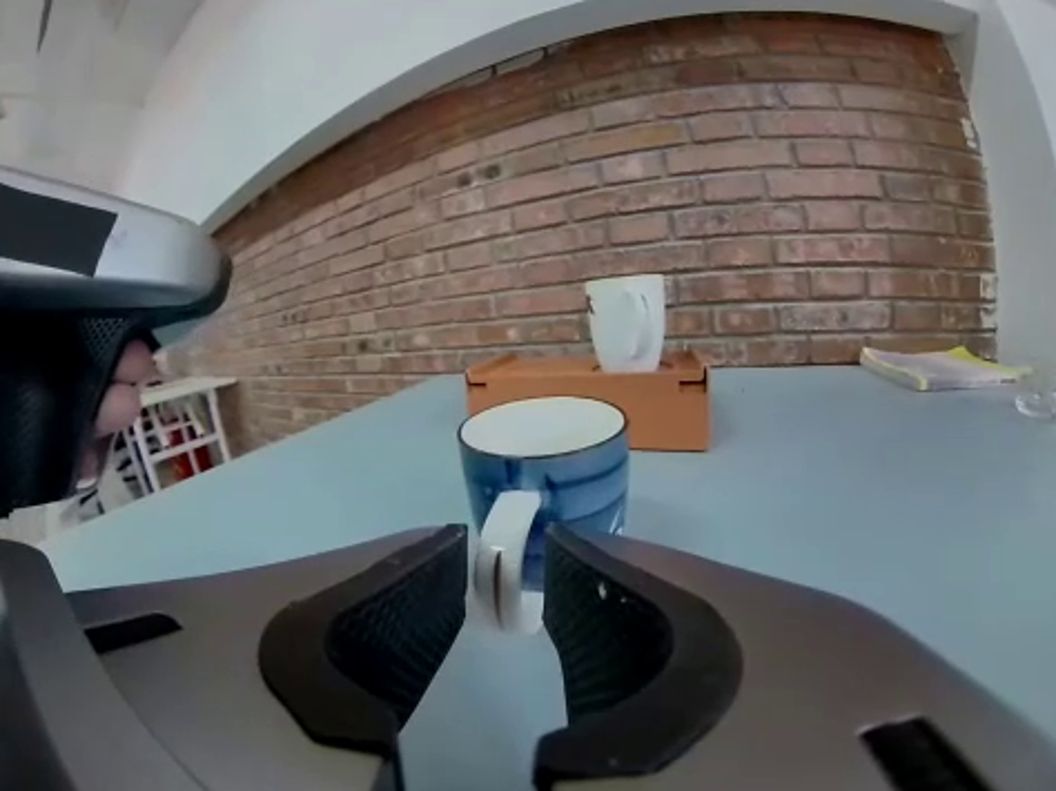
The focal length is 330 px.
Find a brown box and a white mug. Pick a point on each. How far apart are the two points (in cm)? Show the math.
Brown box: at (669, 408), depth: about 27.0 cm
White mug: at (627, 321), depth: about 28.3 cm
Difference in the image plane: about 8.3 cm
Depth difference = 28.3 - 27.0 = 1.3 cm
Total distance = sqrt(difference in the image plane^2 + depth difference^2) = sqrt(8.3^2 + 1.3^2) = 8.4 cm
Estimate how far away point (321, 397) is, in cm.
105.9
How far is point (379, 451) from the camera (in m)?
0.37
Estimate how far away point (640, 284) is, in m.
0.27
